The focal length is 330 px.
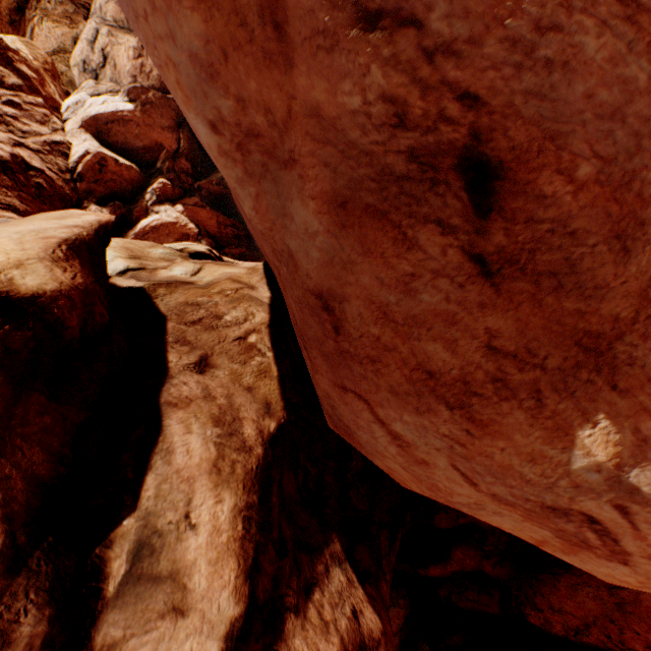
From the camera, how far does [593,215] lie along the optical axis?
7.78 feet

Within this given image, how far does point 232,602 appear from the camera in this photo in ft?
13.5

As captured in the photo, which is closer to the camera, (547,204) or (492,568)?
(547,204)

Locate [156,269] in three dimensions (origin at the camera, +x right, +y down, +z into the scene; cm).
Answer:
(-427, -142, 821)

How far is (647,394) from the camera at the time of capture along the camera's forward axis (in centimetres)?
266

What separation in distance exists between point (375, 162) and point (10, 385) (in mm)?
4544

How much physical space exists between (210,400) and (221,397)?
0.27m

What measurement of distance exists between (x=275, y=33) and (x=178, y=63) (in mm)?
1438

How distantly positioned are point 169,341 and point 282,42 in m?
5.54

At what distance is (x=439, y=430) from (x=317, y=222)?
2628 millimetres

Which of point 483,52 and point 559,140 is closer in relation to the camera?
point 483,52

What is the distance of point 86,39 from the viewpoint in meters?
24.6

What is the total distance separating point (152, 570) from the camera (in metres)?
4.02

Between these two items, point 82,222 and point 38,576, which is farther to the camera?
point 82,222

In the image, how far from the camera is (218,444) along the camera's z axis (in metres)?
5.06

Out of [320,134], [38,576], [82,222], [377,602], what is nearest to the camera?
[320,134]

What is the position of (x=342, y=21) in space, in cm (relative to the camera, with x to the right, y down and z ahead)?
(10, -188, 202)

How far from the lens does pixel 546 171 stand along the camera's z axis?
7.47 ft

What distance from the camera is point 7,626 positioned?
9.98 feet

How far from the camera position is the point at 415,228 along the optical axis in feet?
9.79

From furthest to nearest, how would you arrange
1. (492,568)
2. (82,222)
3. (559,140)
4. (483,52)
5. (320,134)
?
(492,568) → (82,222) → (320,134) → (559,140) → (483,52)

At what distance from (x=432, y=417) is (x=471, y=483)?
0.88 meters

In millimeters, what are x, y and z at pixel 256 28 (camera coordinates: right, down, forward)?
(-536, -2313, 2539)
